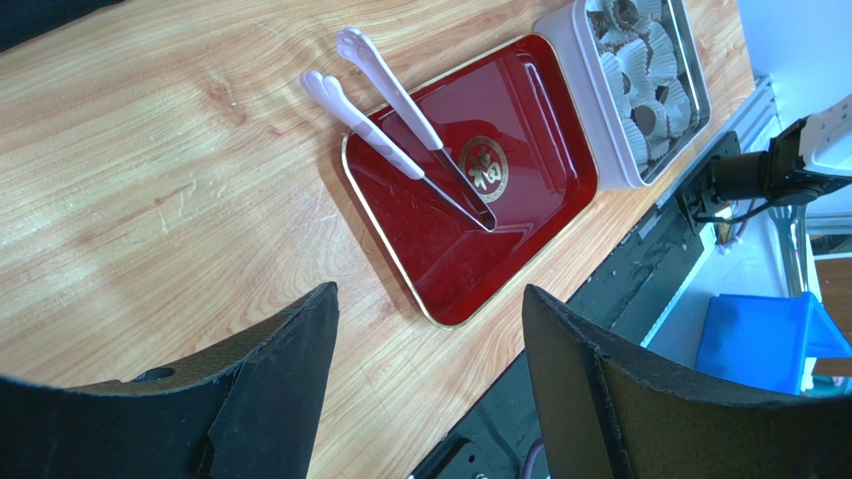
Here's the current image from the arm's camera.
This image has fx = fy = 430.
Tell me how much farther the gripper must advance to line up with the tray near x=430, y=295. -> Approximately 10.1 centimeters.
